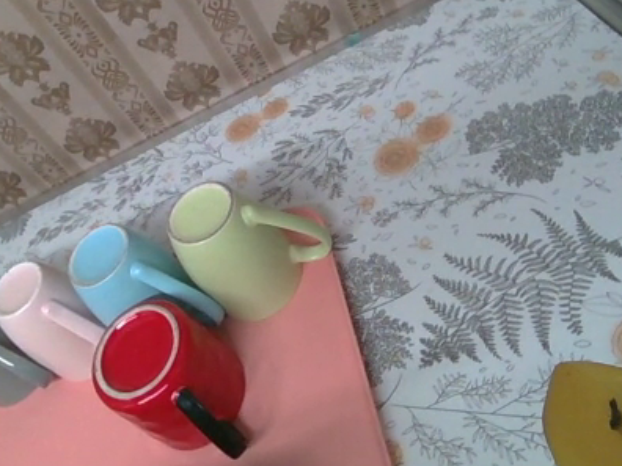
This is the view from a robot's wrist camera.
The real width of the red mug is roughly 11.5 centimeters.
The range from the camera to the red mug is 40.5 centimeters.
